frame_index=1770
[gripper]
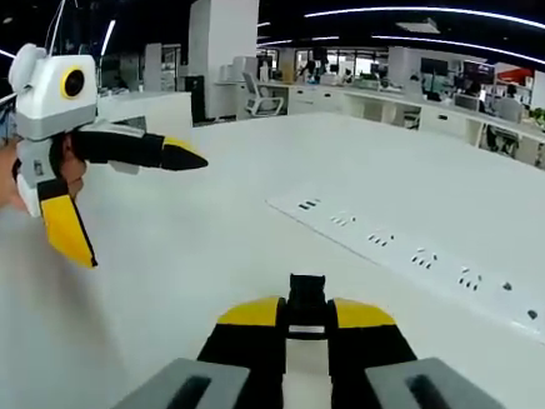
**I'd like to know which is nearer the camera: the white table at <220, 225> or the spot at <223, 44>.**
The white table at <220, 225> is closer.

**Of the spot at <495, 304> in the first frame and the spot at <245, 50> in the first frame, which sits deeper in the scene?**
It's the spot at <245, 50> in the first frame.

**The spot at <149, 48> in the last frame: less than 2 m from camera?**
no

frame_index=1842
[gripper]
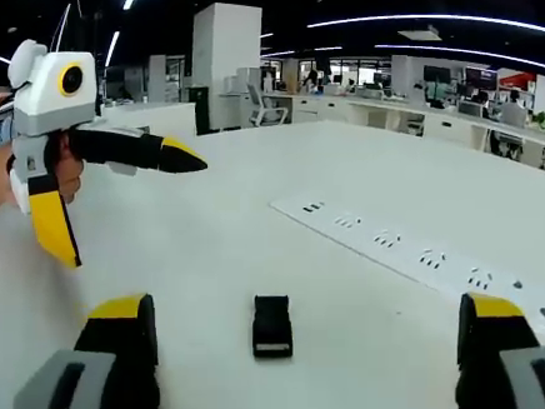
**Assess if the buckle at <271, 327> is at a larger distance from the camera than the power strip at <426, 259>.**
no

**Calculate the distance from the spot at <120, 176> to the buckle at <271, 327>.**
It comes to 0.35 m.

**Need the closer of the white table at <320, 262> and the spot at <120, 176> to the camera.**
The white table at <320, 262> is closer.

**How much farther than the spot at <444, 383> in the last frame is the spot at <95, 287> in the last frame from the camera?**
Something like 0.07 m.

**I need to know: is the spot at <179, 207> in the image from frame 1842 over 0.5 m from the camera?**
no

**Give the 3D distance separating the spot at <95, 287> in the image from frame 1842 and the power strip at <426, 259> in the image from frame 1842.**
I get 0.24 m.

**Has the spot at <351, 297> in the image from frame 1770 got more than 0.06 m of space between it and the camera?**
yes

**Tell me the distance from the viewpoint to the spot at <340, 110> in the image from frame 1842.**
Somewhere near 2.36 m.

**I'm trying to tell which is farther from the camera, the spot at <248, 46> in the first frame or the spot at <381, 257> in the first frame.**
The farther one is the spot at <248, 46> in the first frame.

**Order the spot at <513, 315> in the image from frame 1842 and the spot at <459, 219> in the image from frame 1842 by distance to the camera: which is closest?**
Pretty sure it's the spot at <513, 315> in the image from frame 1842.

